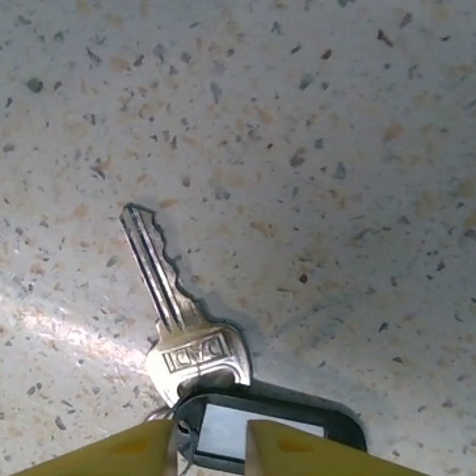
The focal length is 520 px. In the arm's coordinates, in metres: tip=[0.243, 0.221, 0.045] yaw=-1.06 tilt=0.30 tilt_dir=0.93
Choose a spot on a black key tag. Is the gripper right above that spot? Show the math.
Black key tag: at (224, 432)
Where the gripper would land: (228, 370)
Gap right in the picture ≈ -0.001 m
Gap up in the picture ≈ -0.016 m
Picture right, in the arm's axes = (cos(yaw), sin(yaw)) = (cos(-1.06), sin(-1.06)) = (0.489, -0.872)
Picture up, in the arm's axes = (-sin(yaw), cos(yaw)) = (0.872, 0.489)
Move = gap right · picture right + gap up · picture up = -0.001 · (0.489, -0.872) + (-0.016) · (0.872, 0.489) = (-0.014, -0.007) m
New position = tip + move = (0.243, 0.221) + (-0.014, -0.007) = (0.229, 0.214) m
Length of the move = √((-0.014)² + (-0.007)²) = 0.016 m
Lined up (within 0.02 m)? 0.016 < 0.02, so yes
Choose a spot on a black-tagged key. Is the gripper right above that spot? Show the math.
Black-tagged key: at (182, 329)
Where the gripper would land: (228, 370)
Gap right in the picture ≈ -0.011 m
Gap up in the picture ≈ 0.011 m
Picture right, in the arm's axes = (cos(yaw), sin(yaw)) = (cos(-1.06), sin(-1.06)) = (0.489, -0.872)
Picture up, in the arm's axes = (-sin(yaw), cos(yaw)) = (0.872, 0.489)
Move = gap right · picture right + gap up · picture up = -0.011 · (0.489, -0.872) + 0.011 · (0.872, 0.489) = (0.004, 0.015) m
New position = tip + move = (0.243, 0.221) + (0.004, 0.015) = (0.247, 0.236) m
Length of the move = √(0.004² + 0.015²) = 0.016 m
Lined up (within 0.02 m)? 0.016 < 0.02, so yes
